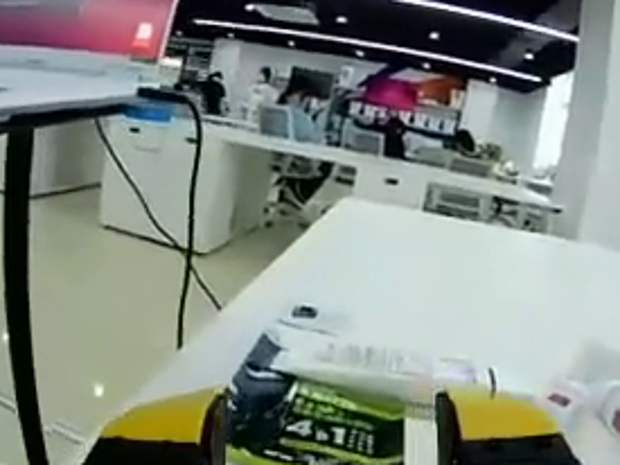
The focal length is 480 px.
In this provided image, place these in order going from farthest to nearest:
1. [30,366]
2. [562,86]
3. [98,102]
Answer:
[562,86] > [30,366] > [98,102]

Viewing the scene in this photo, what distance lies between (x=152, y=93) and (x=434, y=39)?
4.843 meters

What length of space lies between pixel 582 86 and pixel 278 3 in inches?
132.79

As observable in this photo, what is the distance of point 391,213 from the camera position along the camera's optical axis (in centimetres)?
112.5

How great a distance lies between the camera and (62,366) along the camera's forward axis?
139.7 centimetres

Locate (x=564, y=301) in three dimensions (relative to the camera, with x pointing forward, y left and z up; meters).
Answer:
(0.615, -0.366, -0.109)

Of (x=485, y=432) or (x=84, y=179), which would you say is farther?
(x=84, y=179)

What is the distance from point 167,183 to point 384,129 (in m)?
2.399

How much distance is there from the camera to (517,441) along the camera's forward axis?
0.085m

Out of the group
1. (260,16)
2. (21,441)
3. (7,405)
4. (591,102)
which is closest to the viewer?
(21,441)

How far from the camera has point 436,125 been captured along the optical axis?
4.781m

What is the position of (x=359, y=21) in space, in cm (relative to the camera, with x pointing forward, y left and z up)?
(465.8, -52.1, 221.8)

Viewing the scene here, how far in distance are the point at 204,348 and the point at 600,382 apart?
31.9 cm

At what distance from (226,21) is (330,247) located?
4.912 meters

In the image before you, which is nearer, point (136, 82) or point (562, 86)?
point (136, 82)

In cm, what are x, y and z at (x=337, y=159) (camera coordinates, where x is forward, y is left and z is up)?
(277.7, -15.9, 43.0)

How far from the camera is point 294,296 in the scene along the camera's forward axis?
493 mm

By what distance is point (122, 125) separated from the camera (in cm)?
273.1

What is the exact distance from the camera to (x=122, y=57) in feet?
1.264

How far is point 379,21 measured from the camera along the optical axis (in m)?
4.622

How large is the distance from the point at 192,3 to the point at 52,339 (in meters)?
4.527

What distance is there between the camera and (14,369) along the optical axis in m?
0.549

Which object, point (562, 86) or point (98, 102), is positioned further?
point (562, 86)
